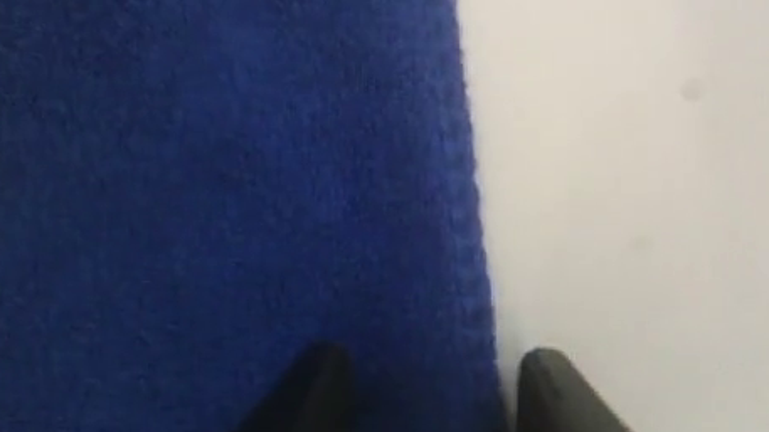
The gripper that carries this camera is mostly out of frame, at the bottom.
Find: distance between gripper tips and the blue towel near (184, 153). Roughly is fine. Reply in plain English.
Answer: Right now, the blue towel is 5 cm from the gripper tips.
